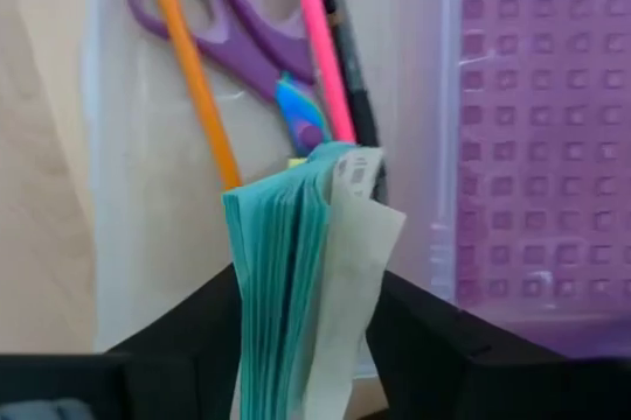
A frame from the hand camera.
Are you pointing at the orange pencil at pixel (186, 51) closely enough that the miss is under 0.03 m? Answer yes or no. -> no
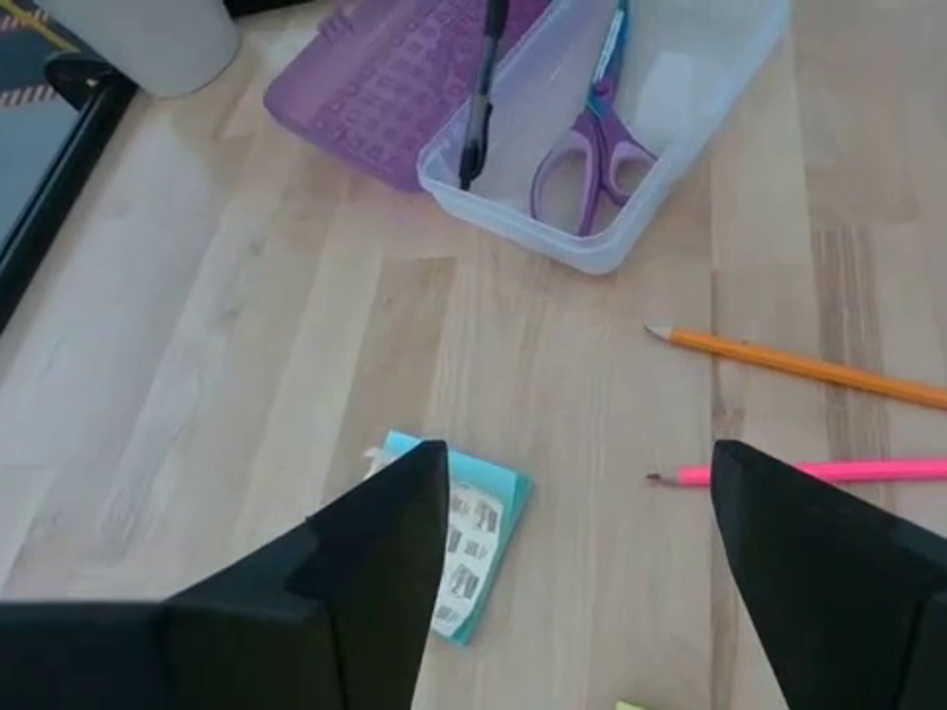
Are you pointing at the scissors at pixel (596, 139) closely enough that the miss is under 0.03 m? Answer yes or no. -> no
